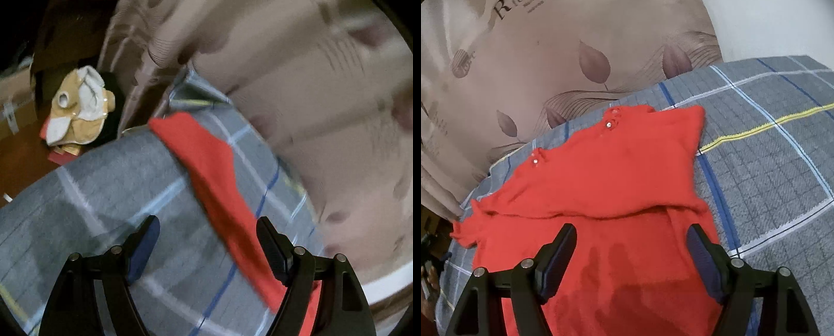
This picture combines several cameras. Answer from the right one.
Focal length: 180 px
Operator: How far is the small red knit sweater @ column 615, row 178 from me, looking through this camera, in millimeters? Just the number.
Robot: 182
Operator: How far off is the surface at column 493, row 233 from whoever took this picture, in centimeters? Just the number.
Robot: 24.0
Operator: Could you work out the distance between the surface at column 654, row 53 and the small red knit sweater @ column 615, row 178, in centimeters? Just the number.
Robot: 25.1
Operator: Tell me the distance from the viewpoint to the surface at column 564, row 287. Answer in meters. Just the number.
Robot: 0.129
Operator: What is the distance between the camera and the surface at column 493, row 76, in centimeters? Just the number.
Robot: 28.7
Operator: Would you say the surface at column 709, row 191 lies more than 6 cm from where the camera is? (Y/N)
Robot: Y
